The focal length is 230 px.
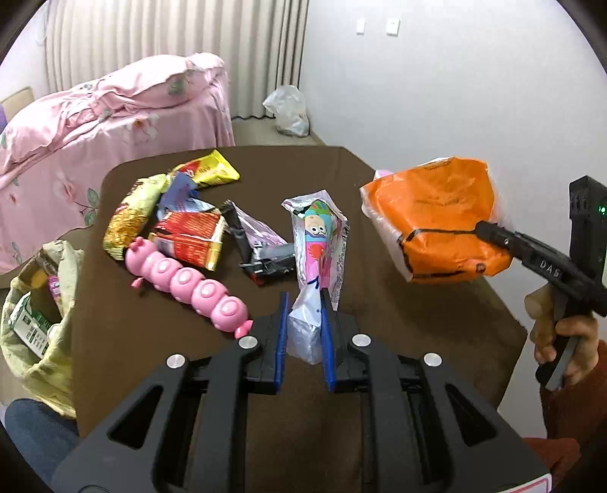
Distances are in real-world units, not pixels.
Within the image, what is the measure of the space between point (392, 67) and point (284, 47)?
4.615ft

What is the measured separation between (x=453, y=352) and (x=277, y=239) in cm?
23.5

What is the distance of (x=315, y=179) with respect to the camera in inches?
15.79

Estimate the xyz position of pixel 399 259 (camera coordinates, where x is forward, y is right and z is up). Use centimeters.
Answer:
(18.6, 8.3, -1.5)

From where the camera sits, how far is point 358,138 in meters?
1.197

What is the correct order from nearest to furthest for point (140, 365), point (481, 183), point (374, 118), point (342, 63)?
point (140, 365) < point (481, 183) < point (374, 118) < point (342, 63)

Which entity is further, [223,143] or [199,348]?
[223,143]

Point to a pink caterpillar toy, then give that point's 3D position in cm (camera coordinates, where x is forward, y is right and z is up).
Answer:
(189, 287), at (17.9, -9.4, -3.8)

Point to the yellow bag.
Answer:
(45, 303)

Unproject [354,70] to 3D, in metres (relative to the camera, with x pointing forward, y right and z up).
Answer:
(1.050, 0.307, 0.982)

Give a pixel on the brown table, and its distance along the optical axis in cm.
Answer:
(417, 333), 20.7 cm

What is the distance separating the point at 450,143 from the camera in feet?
2.093

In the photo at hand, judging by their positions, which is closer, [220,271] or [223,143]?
[220,271]

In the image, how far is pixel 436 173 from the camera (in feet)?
0.666

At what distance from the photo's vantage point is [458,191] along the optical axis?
0.633ft

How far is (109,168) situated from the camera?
418mm

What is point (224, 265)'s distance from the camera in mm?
231

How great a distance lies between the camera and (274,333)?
0.085 metres

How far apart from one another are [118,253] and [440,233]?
12.06 inches

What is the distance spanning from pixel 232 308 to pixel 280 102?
6.073 feet
